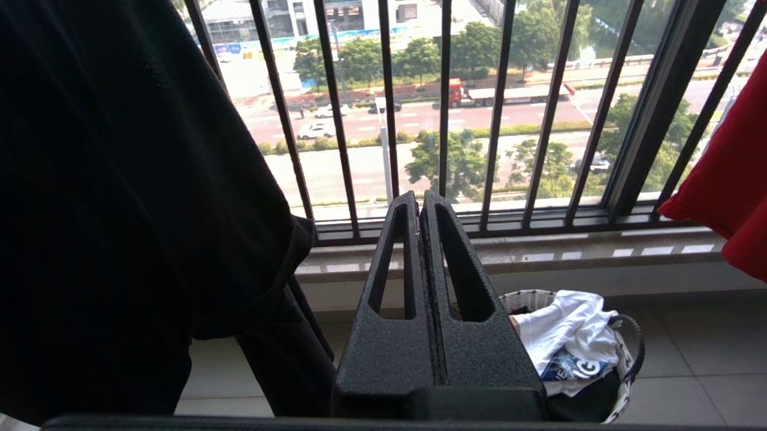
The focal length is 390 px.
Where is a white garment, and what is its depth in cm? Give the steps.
Position in the image: (565, 333)
Endpoints: (554, 297), (594, 380)
Size in the image = √((594 - 554)² + (380 - 297)²) = 92 px
Actual size ≈ 20.2 cm
Distance = focal length × actual size / size in the image = 390 × 20.2 / 92 = 85.6 cm
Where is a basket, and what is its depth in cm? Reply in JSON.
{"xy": [534, 300], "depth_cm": 101.9}
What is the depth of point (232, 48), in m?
0.90
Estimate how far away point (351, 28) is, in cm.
86.3
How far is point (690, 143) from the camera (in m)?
1.04
